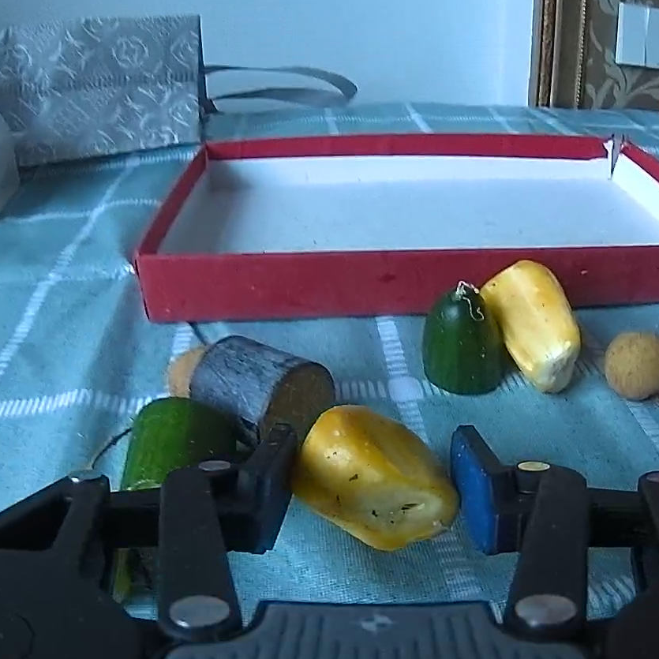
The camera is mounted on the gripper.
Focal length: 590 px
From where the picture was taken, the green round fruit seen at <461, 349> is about 0.209 m away.
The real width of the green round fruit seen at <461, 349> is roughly 0.029 m.
